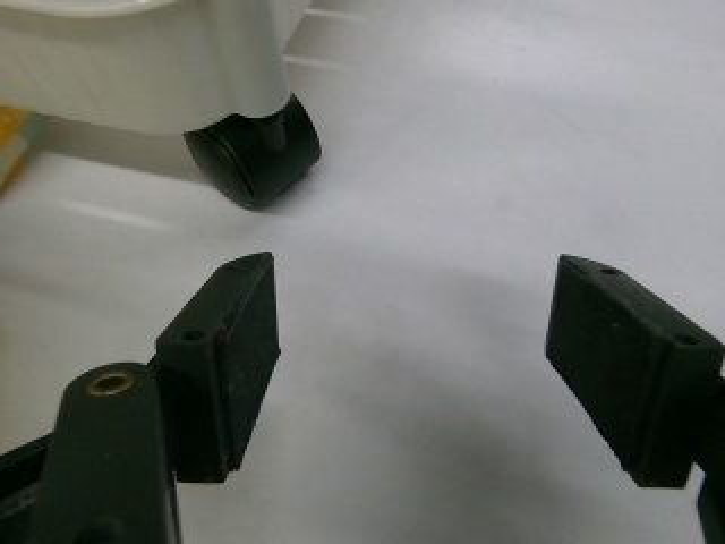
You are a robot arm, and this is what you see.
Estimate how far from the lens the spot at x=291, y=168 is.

It's roughly 150 millimeters from the lens.

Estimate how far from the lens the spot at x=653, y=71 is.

It's roughly 187 millimeters from the lens.

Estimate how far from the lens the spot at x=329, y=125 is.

It's roughly 180 millimeters from the lens.

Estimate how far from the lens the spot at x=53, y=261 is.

It's roughly 157 millimeters from the lens.

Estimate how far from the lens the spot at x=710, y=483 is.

It's roughly 66 millimeters from the lens.

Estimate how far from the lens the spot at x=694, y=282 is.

It's roughly 142 millimeters from the lens.

